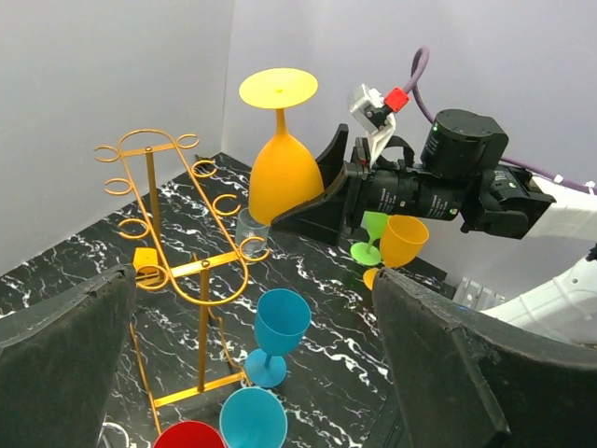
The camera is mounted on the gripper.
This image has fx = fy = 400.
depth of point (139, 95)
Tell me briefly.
In camera coordinates, point (139, 95) has a depth of 82.3 centimeters.
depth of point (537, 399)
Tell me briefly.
In camera coordinates, point (537, 399) has a depth of 6.7 centimeters.
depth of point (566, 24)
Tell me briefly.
In camera coordinates, point (566, 24) has a depth of 65.2 centimeters.
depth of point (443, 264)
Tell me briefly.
In camera coordinates, point (443, 264) has a depth of 100.0 centimeters.
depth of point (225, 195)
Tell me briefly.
In camera coordinates, point (225, 195) has a depth of 103.5 centimeters.
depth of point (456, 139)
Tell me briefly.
In camera coordinates, point (456, 139) has a depth of 40.0 centimeters.
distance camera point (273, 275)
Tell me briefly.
Looking through the camera, point (273, 275) is about 87.2 centimeters away.
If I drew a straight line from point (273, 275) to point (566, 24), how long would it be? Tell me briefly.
Measured point to point, point (273, 275) and point (566, 24) are 65.7 centimeters apart.
